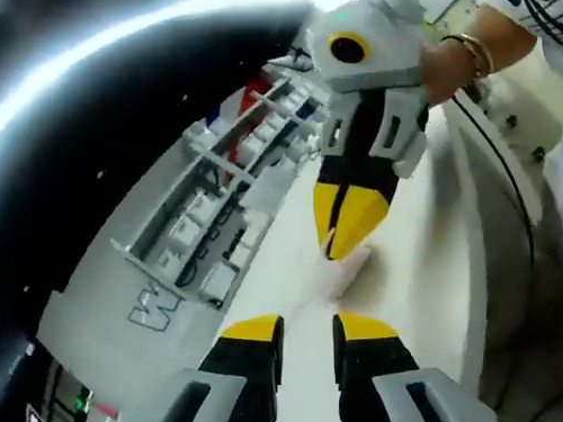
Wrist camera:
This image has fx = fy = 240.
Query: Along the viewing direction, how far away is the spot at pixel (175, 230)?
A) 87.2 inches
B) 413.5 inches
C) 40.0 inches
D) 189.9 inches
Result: A
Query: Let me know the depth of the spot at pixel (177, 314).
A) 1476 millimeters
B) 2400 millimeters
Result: B
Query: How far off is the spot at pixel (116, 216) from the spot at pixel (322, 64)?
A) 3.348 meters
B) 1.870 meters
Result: A
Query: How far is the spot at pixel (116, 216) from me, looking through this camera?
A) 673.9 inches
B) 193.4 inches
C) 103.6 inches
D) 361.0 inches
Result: C
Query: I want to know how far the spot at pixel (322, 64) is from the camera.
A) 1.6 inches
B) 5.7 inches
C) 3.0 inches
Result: B
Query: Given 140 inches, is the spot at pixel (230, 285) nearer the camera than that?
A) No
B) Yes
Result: B
